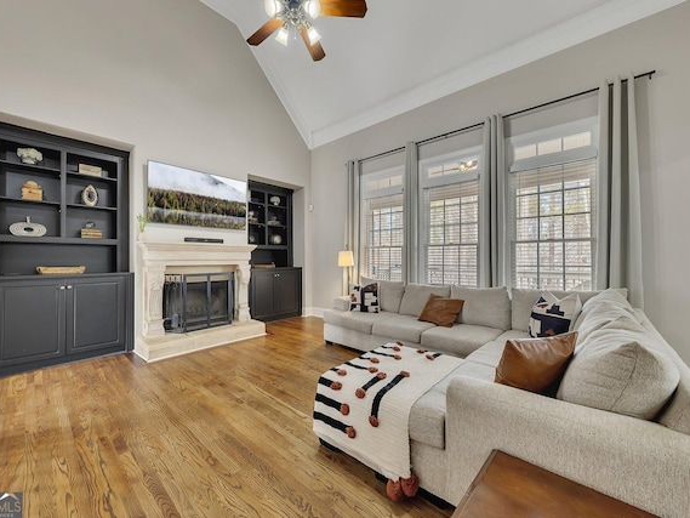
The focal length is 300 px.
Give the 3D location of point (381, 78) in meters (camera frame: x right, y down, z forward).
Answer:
(0.57, -2.88, 4.83)

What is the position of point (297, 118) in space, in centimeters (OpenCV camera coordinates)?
(-98, -286, 608)

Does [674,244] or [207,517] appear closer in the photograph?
[207,517]

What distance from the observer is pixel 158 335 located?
12.9 feet

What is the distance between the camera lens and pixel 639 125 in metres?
3.24

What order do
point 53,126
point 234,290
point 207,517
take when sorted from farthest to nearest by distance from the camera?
point 234,290 > point 53,126 > point 207,517

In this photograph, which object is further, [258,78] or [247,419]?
[258,78]

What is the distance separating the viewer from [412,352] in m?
2.54

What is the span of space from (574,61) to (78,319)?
659 cm

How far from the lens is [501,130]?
13.1 ft

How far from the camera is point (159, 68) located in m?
4.18

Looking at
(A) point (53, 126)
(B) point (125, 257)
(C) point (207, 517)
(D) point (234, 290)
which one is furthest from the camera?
(D) point (234, 290)

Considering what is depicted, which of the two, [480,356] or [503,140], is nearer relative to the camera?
[480,356]

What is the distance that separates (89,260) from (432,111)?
17.7 ft

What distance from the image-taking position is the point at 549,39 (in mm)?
3676

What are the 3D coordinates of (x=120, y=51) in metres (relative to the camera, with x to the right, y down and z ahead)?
(-2.95, -2.72, 3.82)

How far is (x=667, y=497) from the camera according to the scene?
96 centimetres

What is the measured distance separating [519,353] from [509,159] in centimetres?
337

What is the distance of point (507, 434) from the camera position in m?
1.26

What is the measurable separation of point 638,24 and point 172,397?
5.89 meters

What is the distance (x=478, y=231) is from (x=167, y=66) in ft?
16.5

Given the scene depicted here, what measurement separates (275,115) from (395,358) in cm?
512

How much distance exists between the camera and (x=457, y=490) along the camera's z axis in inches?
56.8
